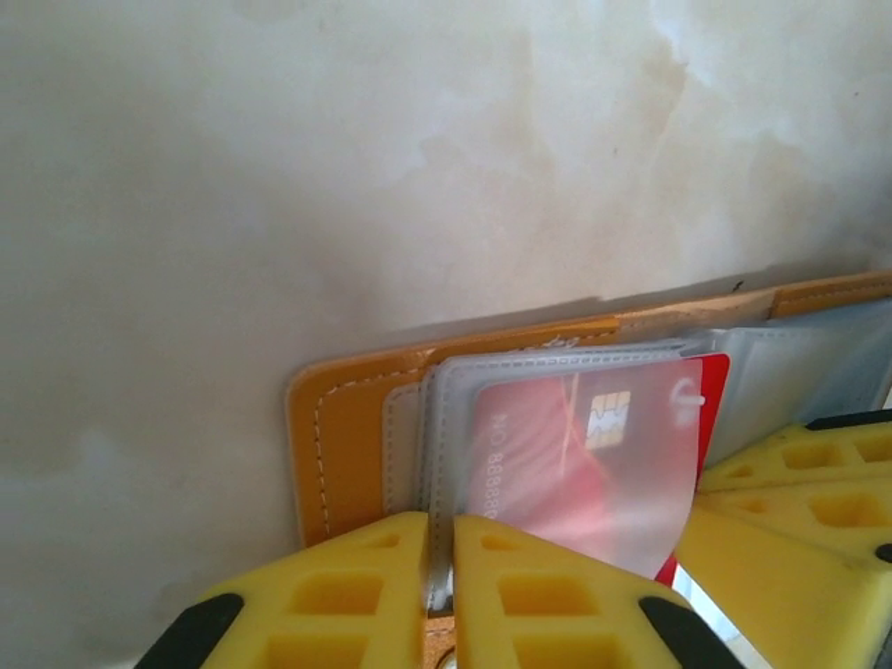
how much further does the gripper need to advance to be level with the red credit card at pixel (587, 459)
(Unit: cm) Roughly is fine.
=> 1 cm
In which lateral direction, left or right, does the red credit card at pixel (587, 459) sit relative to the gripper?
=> right
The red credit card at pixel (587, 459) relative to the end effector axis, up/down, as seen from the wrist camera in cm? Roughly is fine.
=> up: 1 cm
